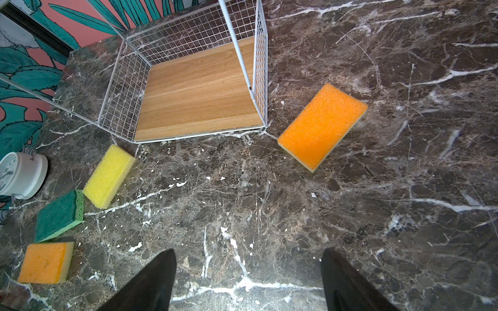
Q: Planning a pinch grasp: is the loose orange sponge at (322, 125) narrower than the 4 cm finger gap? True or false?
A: False.
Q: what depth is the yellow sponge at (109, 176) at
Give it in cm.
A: Estimated at 36.6 cm.
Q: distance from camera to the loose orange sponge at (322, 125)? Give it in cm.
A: Approximately 25.9 cm.
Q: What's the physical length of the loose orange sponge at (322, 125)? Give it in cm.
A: 11.9 cm end to end.
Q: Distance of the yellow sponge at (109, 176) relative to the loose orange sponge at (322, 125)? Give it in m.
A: Roughly 0.422 m.
